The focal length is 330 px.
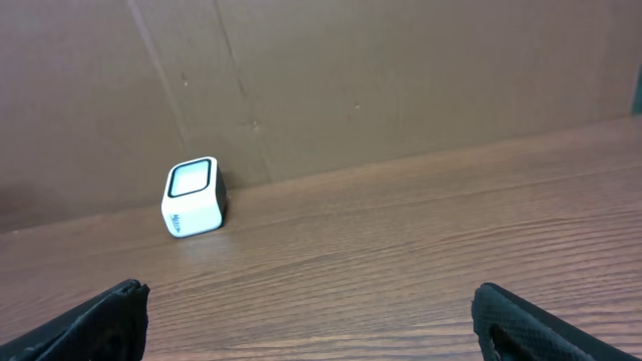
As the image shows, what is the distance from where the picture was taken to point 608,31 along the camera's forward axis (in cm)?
51.1

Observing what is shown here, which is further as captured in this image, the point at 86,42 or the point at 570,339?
the point at 86,42

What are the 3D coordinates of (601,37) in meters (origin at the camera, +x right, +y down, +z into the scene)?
(0.453, -0.226, 0.515)

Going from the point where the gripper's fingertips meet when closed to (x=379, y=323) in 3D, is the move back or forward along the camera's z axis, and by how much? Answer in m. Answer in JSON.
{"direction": "forward", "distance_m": 0.208}

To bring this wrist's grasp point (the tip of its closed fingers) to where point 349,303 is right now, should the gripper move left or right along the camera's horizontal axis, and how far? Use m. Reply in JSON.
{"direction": "right", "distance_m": 0.033}

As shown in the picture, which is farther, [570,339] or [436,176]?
[436,176]

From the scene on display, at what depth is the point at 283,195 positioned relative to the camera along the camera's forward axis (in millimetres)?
597

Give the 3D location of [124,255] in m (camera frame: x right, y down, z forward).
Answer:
(-0.316, 0.124, 0.528)

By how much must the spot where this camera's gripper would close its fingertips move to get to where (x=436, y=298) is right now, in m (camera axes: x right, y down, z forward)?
(0.115, 0.081, 0.219)

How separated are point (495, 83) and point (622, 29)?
193 millimetres

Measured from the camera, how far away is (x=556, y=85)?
21.72 inches

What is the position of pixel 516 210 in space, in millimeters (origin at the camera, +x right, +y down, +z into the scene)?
(250, 39, 407)

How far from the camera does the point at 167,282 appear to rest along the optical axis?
43.4cm

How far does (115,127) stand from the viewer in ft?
2.100

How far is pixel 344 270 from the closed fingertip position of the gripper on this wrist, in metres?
0.295

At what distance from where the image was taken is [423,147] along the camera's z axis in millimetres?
618

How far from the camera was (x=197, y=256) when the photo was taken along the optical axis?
0.476 meters

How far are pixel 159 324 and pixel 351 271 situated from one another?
8.89 inches

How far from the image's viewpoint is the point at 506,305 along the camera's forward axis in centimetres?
7.9

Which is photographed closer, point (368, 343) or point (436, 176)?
point (368, 343)

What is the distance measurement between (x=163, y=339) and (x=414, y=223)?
0.327 metres

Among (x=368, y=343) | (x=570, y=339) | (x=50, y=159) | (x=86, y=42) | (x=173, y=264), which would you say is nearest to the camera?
(x=570, y=339)

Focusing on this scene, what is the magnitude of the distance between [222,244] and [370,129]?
330mm

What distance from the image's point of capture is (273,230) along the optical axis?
0.496 m

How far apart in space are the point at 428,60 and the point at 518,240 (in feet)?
1.081

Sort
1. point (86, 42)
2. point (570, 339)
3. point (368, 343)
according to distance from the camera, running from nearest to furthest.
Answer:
point (570, 339), point (368, 343), point (86, 42)

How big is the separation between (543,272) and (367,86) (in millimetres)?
386
